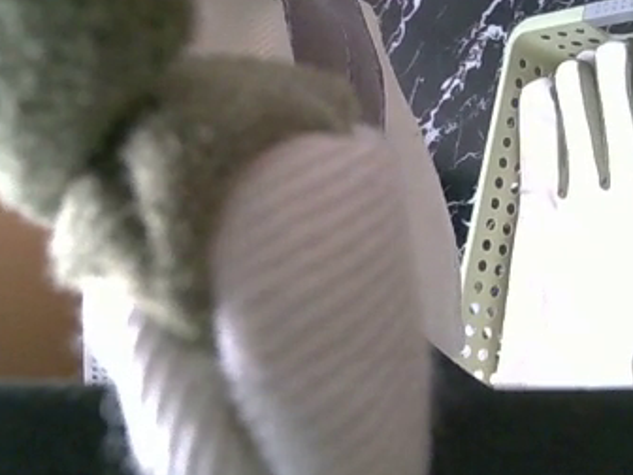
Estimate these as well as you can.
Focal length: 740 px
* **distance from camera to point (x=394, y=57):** 77.8cm
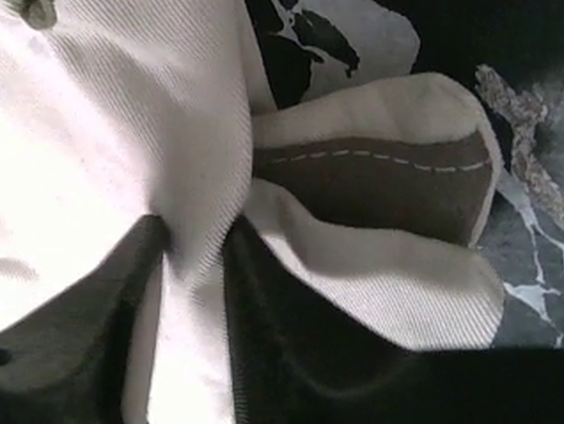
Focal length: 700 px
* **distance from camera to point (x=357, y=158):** 12.8cm
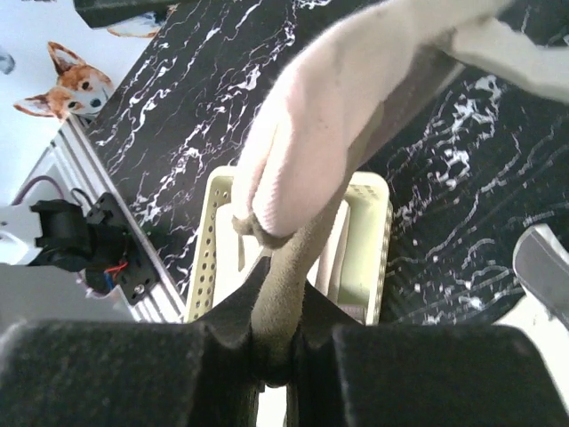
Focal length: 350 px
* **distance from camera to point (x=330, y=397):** 3.4cm
